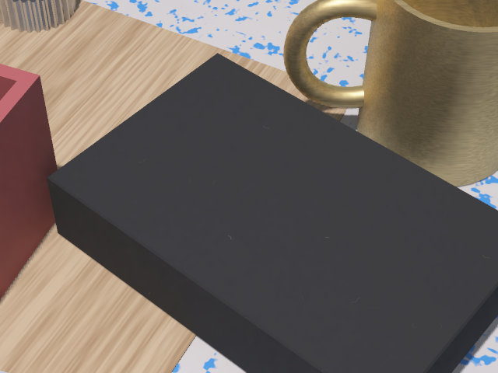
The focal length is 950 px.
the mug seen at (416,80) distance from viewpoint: 15.1 in.
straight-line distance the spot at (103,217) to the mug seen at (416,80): 5.4 in.
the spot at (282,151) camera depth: 15.2 in.
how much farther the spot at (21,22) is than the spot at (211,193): 4.6 in.
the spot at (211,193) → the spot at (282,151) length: 1.4 in.
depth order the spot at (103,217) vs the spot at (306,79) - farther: The spot at (306,79).
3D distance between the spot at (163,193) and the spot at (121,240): 1.0 in.
